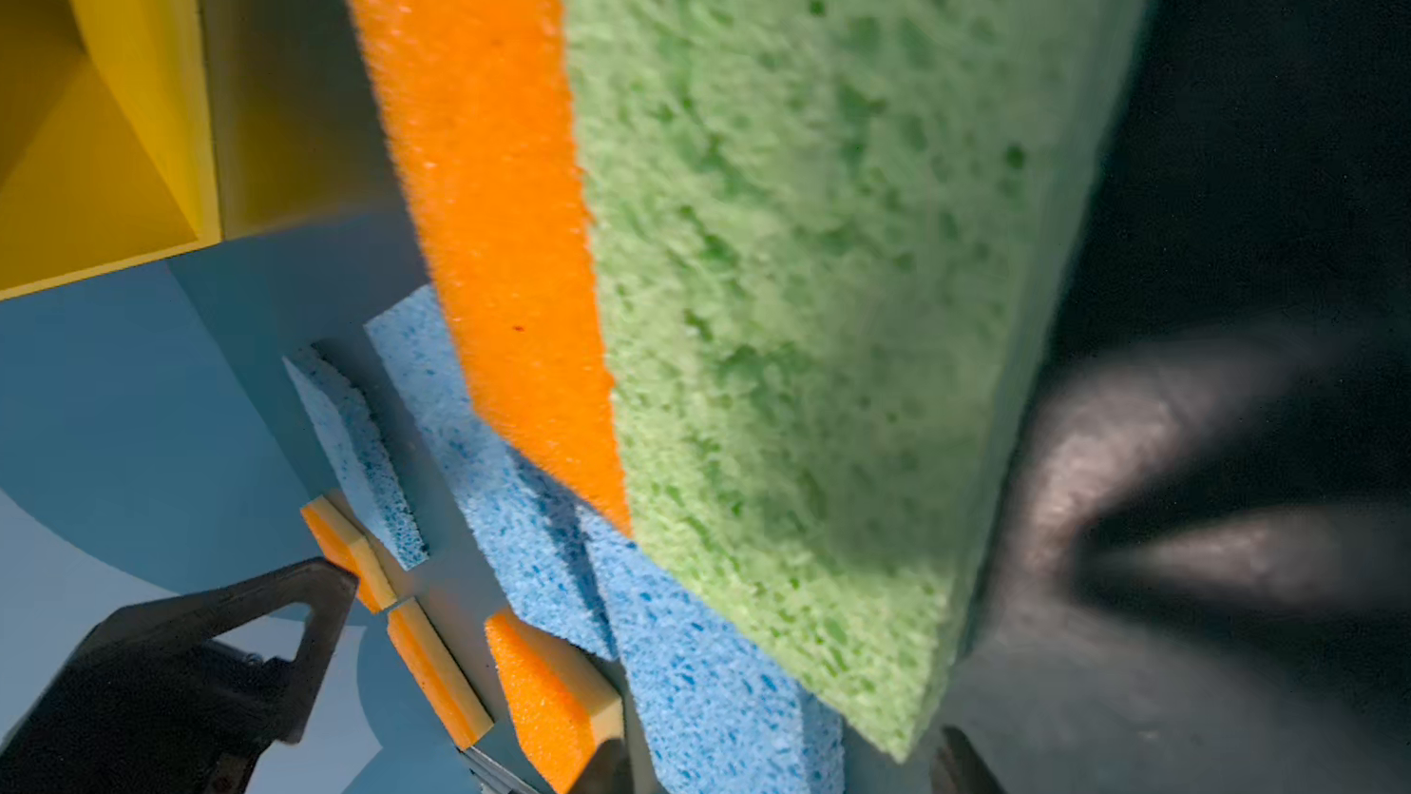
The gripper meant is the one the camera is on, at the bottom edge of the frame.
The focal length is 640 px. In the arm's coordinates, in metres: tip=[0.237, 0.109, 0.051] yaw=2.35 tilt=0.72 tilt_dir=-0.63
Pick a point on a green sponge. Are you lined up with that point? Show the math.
Green sponge: at (800, 274)
Where the gripper would land if lowered vertically: (843, 670)
Error right in the image ≈ -0.010 m
Error up in the image ≈ 0.064 m
Image right, in the arm's axes = (cos(yaw), sin(yaw)) = (cos(2.35), sin(2.35)) = (-0.703, 0.711)
Image up, in the arm's axes = (-sin(yaw), cos(yaw)) = (-0.711, -0.703)
Move = error right × image right + error up × image up = -0.010 × (-0.703, 0.711) + 0.064 × (-0.711, -0.703) = (-0.038, -0.052) m
New position = tip + move = (0.237, 0.109) + (-0.038, -0.052) = (0.199, 0.057) m
Length of the move = √((-0.038)² + (-0.052)²) = 0.064 m
Lined up (within 0.02 m)? 0.064 ≥ 0.02, so no
